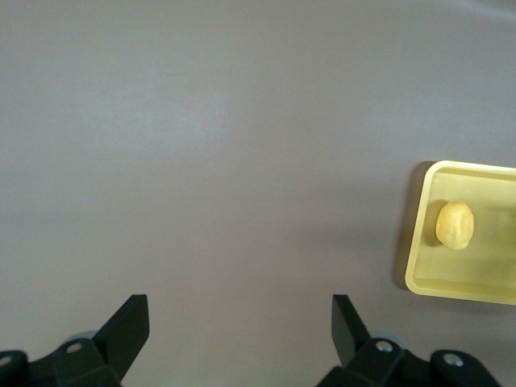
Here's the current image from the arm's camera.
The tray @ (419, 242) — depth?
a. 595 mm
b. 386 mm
a. 595 mm
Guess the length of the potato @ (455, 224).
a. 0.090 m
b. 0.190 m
a. 0.090 m
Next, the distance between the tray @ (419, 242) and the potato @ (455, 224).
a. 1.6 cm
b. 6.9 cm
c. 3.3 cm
b. 6.9 cm
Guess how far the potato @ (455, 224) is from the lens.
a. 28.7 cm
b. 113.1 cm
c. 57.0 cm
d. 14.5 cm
c. 57.0 cm
